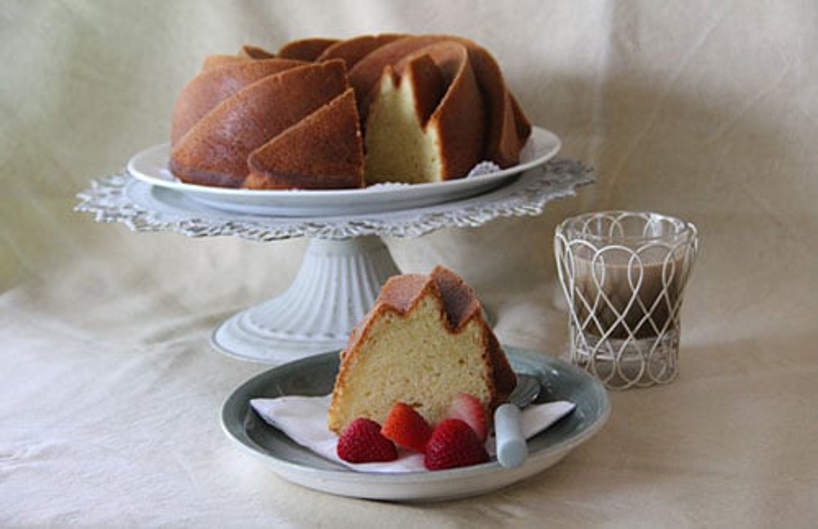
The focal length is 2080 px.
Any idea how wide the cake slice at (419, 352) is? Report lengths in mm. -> 96 millimetres.
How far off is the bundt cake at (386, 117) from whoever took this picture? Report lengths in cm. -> 139.6 centimetres.
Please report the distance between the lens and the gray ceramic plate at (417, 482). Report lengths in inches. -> 43.7 inches.
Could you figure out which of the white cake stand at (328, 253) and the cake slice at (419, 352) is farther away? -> The white cake stand.
